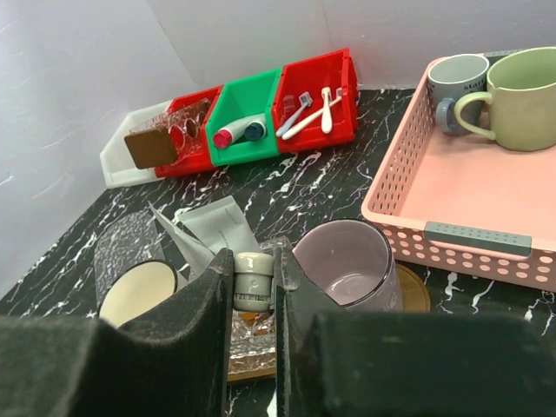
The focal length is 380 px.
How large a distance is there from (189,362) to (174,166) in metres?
0.626

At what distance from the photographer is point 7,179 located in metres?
0.652

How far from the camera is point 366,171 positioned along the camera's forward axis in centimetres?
53.4

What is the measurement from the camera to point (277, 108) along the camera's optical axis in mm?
593

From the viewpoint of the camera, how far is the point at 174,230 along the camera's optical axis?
11.64 inches

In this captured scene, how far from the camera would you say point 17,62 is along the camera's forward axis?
25.08 inches

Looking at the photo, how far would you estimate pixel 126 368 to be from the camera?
0.040m

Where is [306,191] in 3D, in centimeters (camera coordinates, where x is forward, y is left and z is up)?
(55.2, -4.1, 2.5)

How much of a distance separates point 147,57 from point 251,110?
0.938ft

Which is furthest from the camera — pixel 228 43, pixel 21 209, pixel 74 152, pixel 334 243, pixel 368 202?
pixel 228 43

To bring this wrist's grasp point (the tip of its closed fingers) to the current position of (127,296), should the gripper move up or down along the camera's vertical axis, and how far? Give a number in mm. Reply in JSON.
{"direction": "down", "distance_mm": 68}

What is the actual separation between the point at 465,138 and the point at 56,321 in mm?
548

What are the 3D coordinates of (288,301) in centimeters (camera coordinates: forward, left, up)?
(8.9, -0.3, -2.2)

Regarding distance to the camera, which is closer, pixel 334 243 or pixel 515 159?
pixel 334 243

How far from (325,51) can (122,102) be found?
1.428 feet

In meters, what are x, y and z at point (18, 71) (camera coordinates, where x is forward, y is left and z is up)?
(0.641, 0.448, 0.236)

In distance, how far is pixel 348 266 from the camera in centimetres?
37.0

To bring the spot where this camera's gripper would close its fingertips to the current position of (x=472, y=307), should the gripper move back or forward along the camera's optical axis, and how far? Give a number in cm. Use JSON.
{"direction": "forward", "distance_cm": 20.5}

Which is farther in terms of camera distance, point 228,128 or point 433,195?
point 228,128

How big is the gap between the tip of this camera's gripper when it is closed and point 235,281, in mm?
21

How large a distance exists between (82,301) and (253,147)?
1.176ft

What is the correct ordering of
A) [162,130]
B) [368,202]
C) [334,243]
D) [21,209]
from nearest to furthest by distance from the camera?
[334,243], [368,202], [162,130], [21,209]

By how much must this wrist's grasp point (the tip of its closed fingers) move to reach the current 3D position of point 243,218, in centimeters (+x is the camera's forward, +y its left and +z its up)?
(15.4, 1.8, 1.1)

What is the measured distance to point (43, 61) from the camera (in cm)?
66.8

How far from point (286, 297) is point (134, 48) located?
851 mm

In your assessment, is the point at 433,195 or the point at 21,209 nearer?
the point at 433,195

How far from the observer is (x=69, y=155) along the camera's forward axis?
28.71 inches
